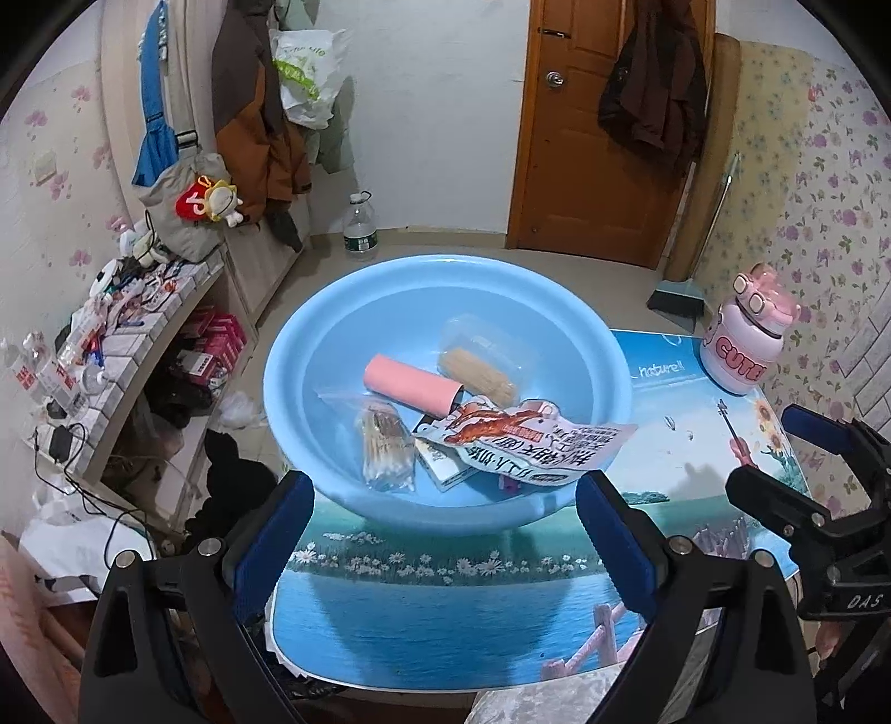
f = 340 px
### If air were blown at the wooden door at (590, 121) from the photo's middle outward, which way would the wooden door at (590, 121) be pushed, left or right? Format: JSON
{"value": "right"}

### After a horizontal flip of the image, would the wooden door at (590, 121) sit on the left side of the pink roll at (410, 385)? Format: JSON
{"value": "yes"}

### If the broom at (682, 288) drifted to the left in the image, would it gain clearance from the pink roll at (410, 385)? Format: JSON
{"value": "no"}

